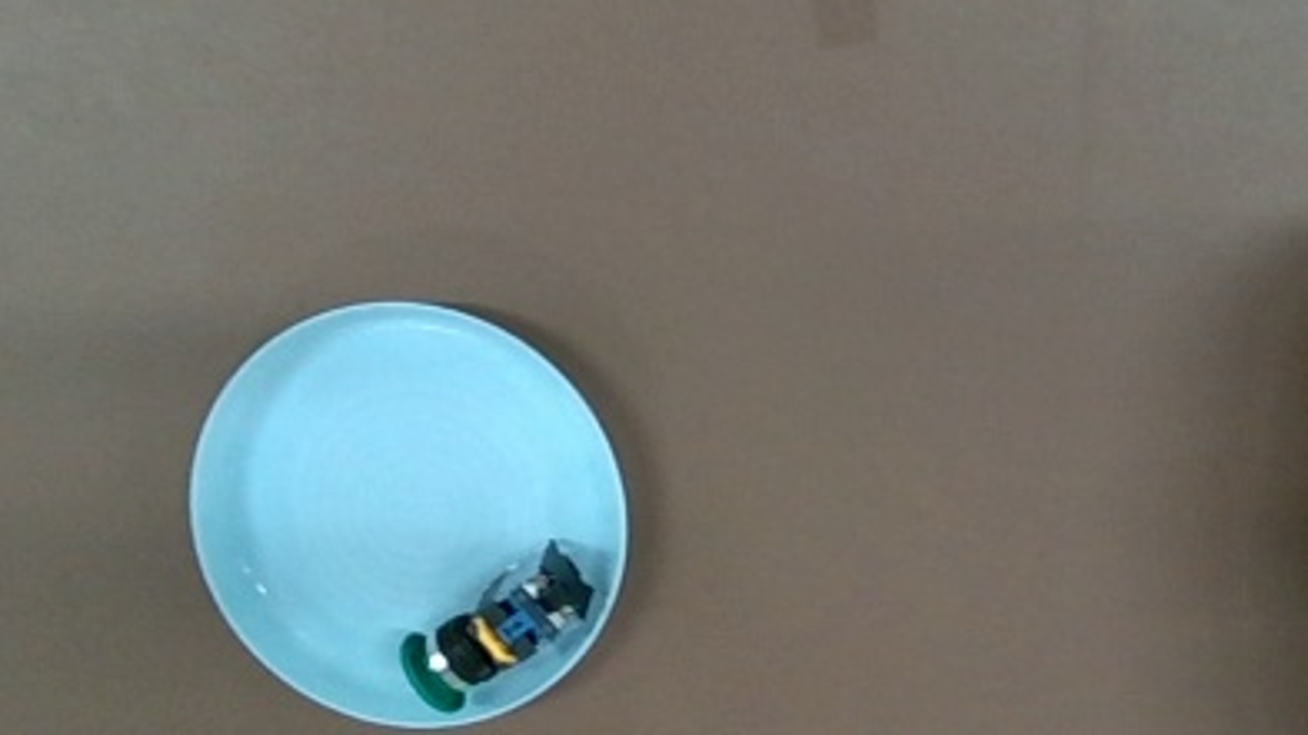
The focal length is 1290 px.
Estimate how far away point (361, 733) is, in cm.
57.9
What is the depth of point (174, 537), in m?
0.56
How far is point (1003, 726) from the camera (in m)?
0.56
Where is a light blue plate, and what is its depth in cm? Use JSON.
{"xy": [394, 457], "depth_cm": 54.8}
